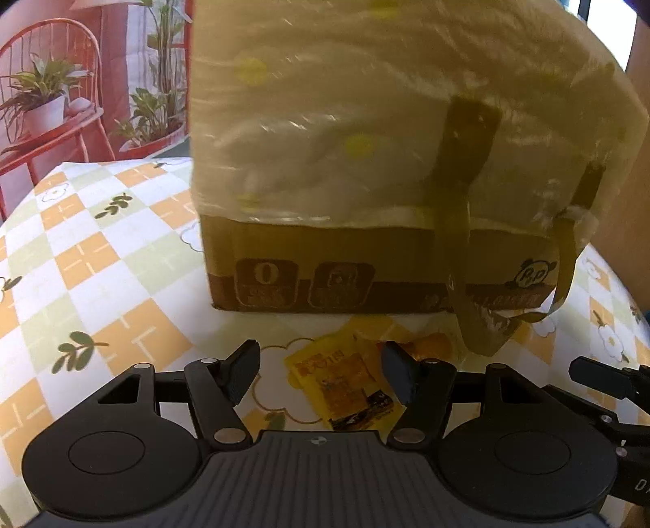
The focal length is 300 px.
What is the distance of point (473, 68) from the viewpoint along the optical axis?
0.293ft

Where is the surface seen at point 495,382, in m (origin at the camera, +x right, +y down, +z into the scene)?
(0.053, 0.033, 0.078)

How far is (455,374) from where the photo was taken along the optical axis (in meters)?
0.09

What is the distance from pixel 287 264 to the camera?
16.7cm

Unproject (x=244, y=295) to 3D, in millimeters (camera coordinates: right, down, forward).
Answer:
(-48, 11, 183)

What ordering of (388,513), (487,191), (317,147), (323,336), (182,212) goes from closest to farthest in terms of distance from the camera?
(388,513) < (317,147) < (487,191) < (323,336) < (182,212)

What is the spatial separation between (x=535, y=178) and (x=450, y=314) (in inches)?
4.93

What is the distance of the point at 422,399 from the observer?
0.07 m

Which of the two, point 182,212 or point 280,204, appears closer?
point 280,204

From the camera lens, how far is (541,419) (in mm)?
55

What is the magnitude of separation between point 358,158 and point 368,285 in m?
0.09

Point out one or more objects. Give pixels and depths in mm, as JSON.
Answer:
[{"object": "yellow packet", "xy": [345, 382], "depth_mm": 163}, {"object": "table", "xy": [102, 259], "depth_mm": 209}, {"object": "box", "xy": [366, 263], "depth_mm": 172}]

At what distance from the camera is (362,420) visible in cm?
15.2

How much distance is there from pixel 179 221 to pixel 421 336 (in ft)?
0.75

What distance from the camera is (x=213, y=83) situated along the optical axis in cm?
9.1

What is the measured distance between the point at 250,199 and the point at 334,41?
0.08 m

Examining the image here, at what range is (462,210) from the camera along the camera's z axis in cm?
14.4

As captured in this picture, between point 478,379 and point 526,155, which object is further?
point 526,155
